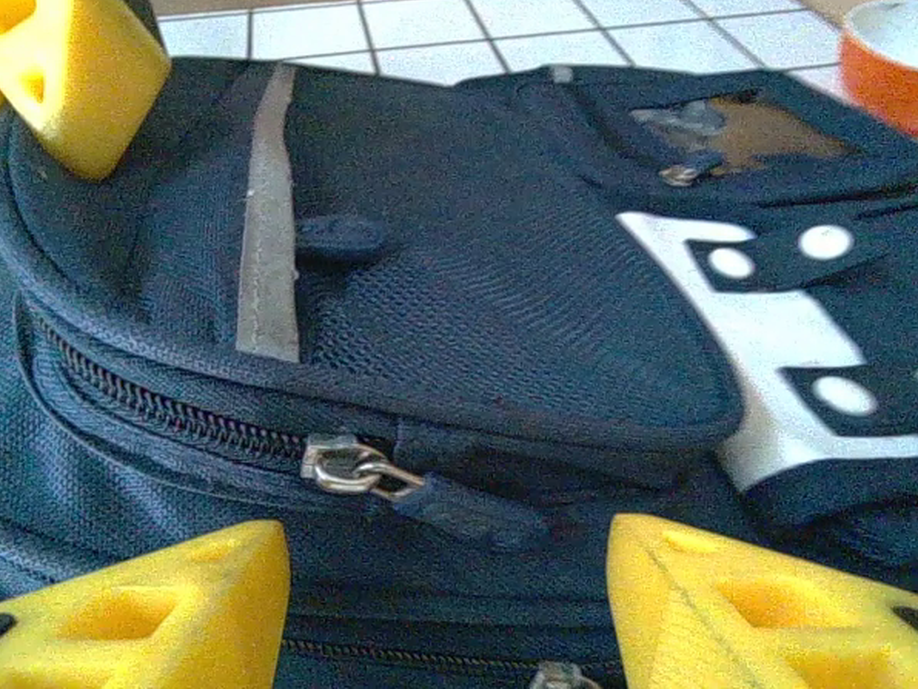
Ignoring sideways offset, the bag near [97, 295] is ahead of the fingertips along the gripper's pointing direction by 0.6 inches.
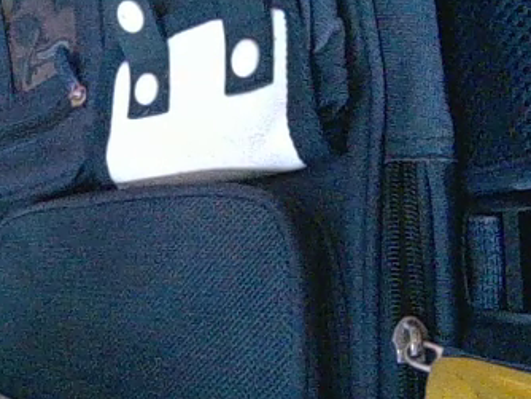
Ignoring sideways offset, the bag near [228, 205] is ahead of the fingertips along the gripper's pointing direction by 4.8 inches.
